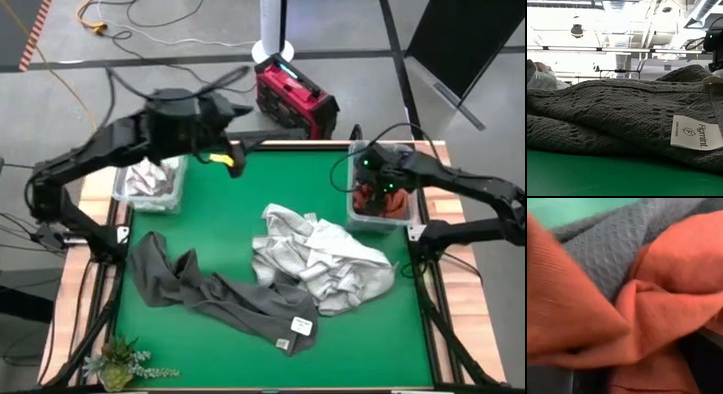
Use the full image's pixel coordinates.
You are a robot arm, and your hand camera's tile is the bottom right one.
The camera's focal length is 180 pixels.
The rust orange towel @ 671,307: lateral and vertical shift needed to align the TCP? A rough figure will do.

0 in right; 1 in up

